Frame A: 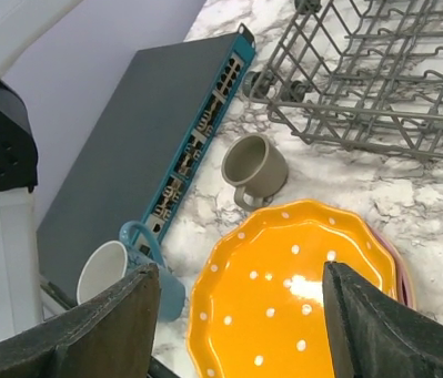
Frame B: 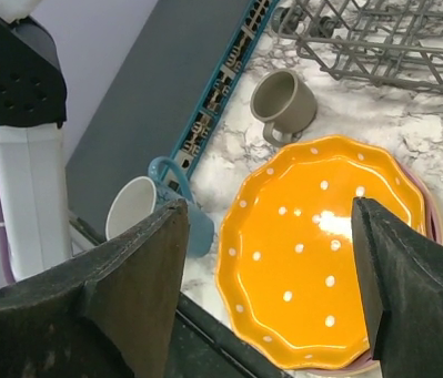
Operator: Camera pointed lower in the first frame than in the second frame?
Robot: No
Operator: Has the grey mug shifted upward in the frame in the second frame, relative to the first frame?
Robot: Yes
